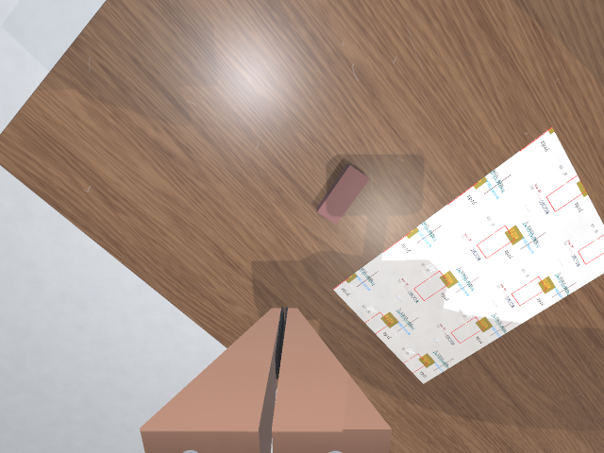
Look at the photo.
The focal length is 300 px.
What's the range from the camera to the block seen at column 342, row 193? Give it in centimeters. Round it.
The camera is 32 cm from the block seen at column 342, row 193.
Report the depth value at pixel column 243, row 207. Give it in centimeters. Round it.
I'd say 34 cm.
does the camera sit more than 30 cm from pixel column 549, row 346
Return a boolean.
True
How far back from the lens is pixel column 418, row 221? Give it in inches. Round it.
That's 14 in.
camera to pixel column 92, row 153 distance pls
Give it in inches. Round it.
It's 12 in away.
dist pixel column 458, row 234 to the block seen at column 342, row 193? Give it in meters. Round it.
About 0.15 m apart.
